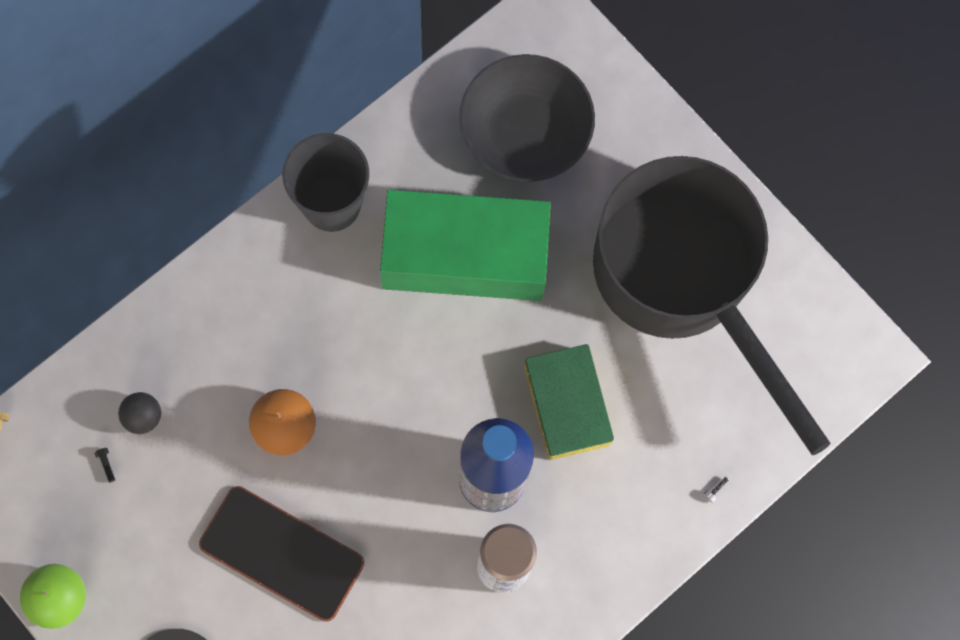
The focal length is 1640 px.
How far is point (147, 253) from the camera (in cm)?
239.0
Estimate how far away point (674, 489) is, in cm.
167.3
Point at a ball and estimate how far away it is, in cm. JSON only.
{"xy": [139, 413], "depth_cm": 163.7}
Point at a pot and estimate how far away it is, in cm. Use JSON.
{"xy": [691, 264], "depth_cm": 172.9}
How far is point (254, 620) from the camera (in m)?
1.631
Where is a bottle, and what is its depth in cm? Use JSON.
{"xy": [495, 464], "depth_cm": 148.8}
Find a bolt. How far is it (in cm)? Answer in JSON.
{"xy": [105, 463], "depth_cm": 165.6}
